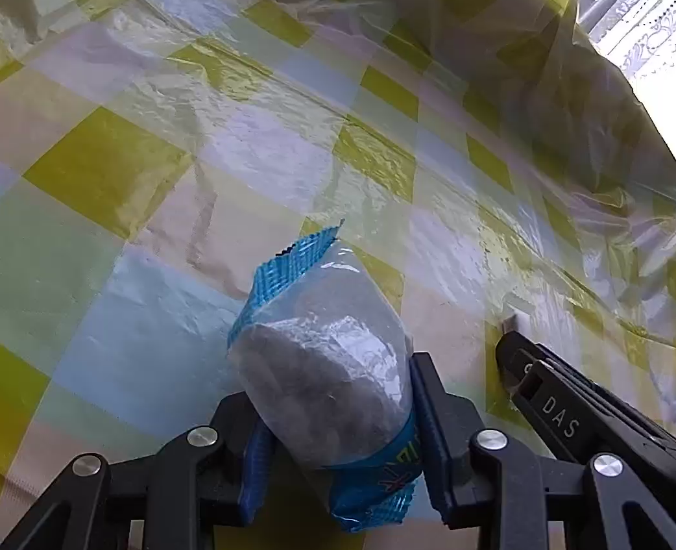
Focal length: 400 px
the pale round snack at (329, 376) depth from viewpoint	3.6 inches
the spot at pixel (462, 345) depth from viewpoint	7.4 inches
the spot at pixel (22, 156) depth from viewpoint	4.5 inches
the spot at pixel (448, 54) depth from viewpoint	15.3 inches
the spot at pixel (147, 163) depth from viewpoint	5.8 inches
